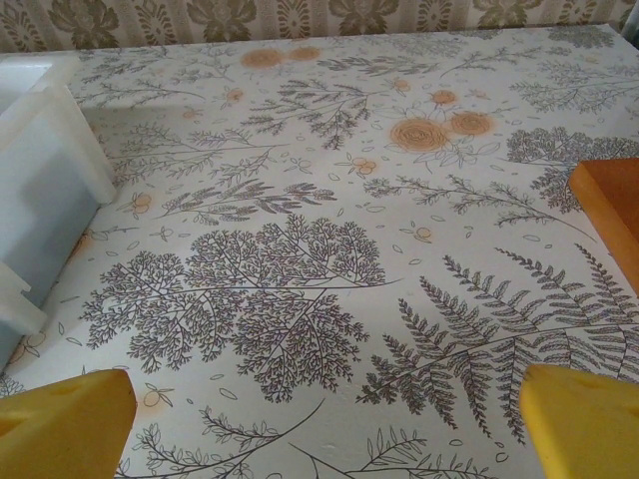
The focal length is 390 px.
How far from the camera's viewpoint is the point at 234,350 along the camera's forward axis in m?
0.180

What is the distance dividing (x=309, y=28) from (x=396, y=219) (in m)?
0.274

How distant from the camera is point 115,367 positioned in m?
0.177

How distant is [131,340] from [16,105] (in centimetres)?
12.2

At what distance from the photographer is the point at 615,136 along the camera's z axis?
270 mm

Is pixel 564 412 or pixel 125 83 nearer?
pixel 564 412

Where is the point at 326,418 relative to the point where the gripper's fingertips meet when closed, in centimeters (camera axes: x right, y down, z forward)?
(0.1, 3.8, 6.6)

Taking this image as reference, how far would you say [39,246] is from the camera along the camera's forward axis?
196 millimetres

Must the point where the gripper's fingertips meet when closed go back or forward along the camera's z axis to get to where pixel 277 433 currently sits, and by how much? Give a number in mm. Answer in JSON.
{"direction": "forward", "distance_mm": 63}

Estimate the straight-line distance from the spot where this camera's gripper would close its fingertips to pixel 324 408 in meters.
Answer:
0.077

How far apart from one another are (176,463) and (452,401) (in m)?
0.114

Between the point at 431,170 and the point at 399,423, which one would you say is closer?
the point at 399,423

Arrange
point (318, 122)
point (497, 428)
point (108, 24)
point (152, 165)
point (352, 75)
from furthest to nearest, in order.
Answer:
point (108, 24) → point (352, 75) → point (318, 122) → point (152, 165) → point (497, 428)

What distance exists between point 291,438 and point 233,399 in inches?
1.18

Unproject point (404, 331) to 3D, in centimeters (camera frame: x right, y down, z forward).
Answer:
(3.9, 4.3, 18.3)

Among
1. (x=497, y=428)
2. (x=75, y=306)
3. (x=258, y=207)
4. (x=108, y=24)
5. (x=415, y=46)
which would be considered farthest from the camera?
(x=108, y=24)

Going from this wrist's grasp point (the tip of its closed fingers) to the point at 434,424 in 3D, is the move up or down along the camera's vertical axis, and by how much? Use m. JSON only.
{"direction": "down", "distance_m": 0.039}

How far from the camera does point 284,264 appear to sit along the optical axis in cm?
21.1

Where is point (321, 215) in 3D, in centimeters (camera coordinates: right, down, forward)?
(0.0, -1.4, 23.4)

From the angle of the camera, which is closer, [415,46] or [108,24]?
[415,46]

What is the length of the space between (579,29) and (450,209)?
298 mm

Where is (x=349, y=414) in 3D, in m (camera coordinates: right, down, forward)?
(0.011, 0.072, 0.160)

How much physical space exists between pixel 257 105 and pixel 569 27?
1.060ft

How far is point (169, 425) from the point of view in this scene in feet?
0.526

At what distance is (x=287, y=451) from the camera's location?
152mm

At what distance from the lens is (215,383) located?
0.171 metres

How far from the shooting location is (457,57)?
0.353m
